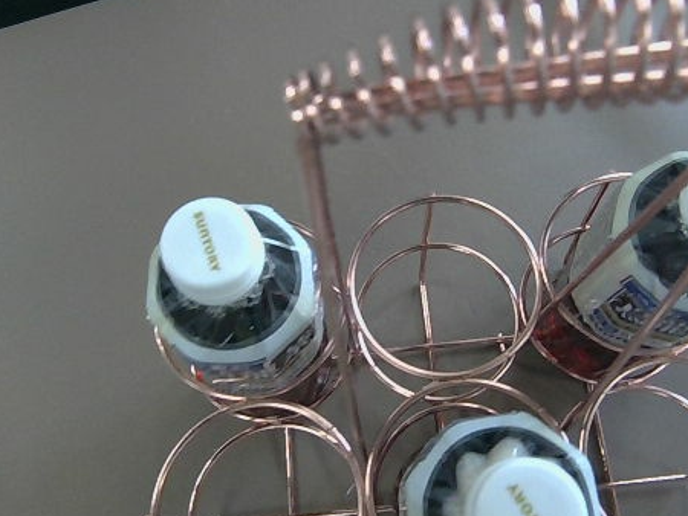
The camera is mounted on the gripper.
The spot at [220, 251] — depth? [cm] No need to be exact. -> 23 centimetres.
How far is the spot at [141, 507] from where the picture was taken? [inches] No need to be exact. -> 16 inches.
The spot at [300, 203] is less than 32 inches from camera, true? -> Yes.
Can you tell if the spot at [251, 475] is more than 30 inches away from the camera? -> No.
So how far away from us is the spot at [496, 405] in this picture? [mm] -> 409 millimetres.
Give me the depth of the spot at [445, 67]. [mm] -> 122 millimetres.
